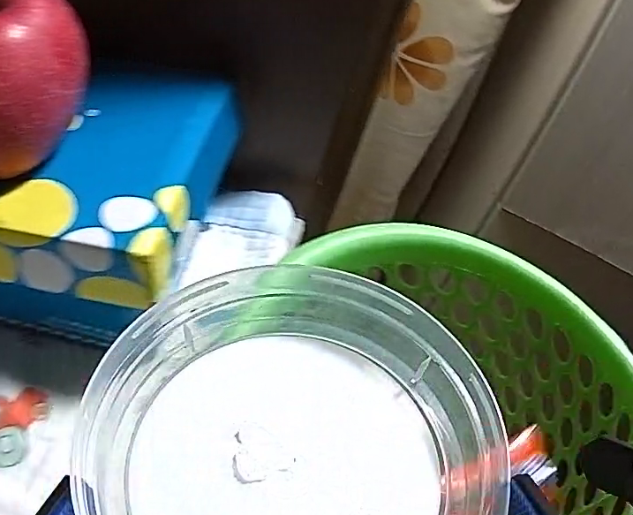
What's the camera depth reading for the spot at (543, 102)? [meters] 0.545
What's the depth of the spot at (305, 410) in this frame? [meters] 0.124
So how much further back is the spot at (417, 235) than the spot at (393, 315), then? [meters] 0.183
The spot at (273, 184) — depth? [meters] 0.369
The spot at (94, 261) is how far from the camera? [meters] 0.207
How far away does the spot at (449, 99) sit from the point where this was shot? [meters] 0.636
